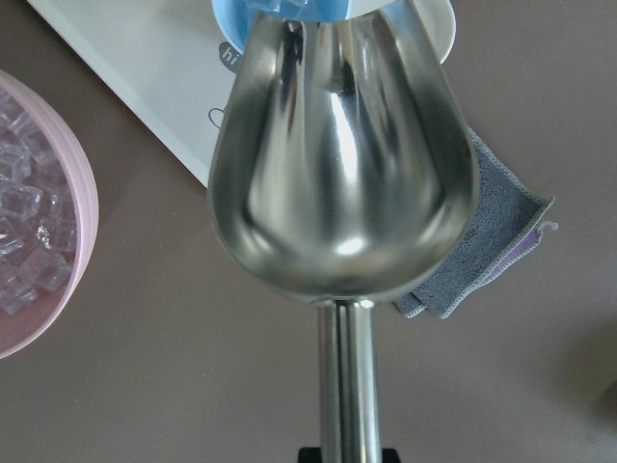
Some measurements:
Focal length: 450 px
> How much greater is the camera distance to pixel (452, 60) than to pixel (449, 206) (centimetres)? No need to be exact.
21 cm
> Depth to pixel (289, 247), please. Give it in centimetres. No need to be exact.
12 cm
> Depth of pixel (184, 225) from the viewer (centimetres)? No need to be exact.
36 cm
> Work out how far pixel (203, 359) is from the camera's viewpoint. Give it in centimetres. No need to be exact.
39 cm
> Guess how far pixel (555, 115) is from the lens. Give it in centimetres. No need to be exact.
35 cm
